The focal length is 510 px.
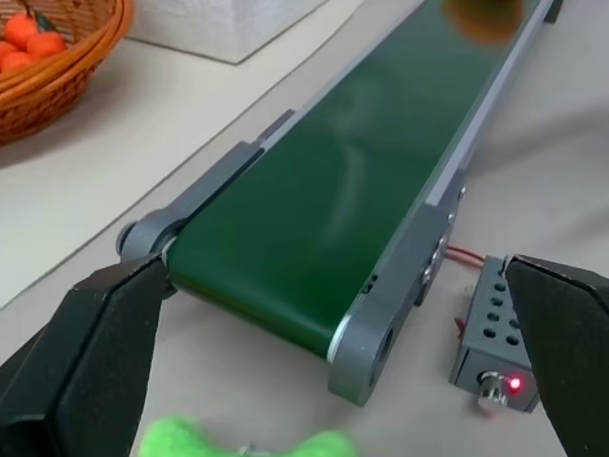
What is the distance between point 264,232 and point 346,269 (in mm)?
39

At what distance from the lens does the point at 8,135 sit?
0.35 metres

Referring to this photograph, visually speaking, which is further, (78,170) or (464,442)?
(78,170)

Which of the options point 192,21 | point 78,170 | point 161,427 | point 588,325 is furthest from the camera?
point 192,21

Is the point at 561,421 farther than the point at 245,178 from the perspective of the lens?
No

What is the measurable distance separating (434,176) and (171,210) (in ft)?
0.40

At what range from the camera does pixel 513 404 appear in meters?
0.22

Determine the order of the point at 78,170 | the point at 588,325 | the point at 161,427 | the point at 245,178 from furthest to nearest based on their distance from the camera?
the point at 78,170 > the point at 245,178 > the point at 161,427 > the point at 588,325

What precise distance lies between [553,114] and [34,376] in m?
0.42

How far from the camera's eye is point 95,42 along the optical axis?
35.1cm

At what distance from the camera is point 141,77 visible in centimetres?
43.7

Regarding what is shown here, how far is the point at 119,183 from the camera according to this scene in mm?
334

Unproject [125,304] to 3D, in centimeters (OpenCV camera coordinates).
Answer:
(-2.7, 1.2, 7.7)

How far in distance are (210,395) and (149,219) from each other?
0.08 m

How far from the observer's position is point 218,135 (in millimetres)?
374

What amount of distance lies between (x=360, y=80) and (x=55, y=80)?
197mm

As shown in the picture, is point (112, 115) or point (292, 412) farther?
point (112, 115)

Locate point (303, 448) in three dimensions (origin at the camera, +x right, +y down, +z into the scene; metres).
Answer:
(0.000, 0.076, 0.174)

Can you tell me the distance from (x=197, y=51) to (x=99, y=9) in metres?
0.09

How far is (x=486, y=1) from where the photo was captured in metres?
0.41

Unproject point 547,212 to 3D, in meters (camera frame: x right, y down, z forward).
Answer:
(0.152, -0.010, 0.324)

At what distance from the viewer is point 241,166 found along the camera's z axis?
24.4 centimetres

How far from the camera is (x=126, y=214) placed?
31.1 centimetres
